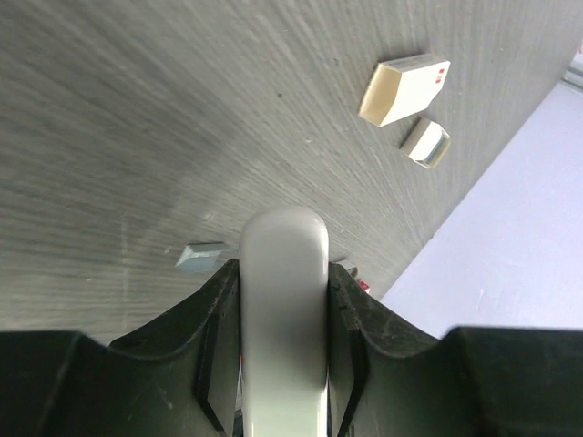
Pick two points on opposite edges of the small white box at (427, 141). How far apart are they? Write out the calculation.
Actual size ~ 3.1 cm
Edges: (415, 161), (439, 125)
Apparent size = sqrt((439 - 415)**2 + (161 - 125)**2) = 43 px
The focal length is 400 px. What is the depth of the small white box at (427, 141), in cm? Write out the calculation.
Depth = focal length * actual size / apparent size = 400 * 3.1 / 43 = 28.8 cm
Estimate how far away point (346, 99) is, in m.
0.198
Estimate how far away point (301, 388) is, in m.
0.123
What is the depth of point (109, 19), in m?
0.093
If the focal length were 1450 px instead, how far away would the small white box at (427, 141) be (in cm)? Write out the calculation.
Depth = focal length * actual size / apparent size = 1450 * 3.1 / 43 = 104.5 cm
